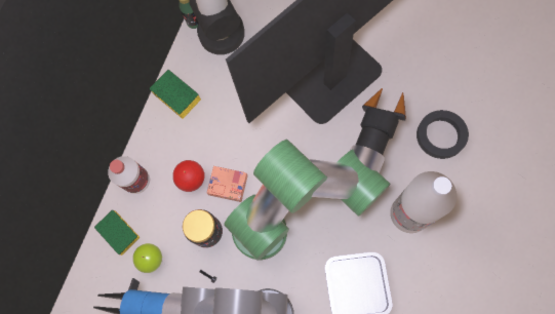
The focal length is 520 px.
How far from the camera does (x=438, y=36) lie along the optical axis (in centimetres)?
133.1

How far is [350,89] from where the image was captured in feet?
4.26

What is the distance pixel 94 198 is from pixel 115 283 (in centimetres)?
71.5

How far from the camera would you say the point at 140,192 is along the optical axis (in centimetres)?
126.3

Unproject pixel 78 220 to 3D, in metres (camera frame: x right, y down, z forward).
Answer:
(-0.690, 0.219, 1.792)

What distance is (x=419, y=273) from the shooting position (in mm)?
1185

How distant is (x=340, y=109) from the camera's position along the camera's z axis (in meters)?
1.28

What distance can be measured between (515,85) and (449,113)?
18.3cm

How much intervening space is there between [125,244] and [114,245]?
0.089 feet

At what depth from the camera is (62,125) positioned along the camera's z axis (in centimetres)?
150.0

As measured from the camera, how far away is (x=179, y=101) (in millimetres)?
1285

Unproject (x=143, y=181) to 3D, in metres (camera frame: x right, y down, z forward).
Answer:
(-0.318, 0.057, 1.229)

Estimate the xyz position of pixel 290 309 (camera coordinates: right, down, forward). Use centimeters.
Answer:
(2.8, 32.9, 114.6)

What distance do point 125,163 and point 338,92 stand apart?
1.758ft

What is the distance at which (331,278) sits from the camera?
1.19 m

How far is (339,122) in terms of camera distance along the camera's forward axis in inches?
50.68

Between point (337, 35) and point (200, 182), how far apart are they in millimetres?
459
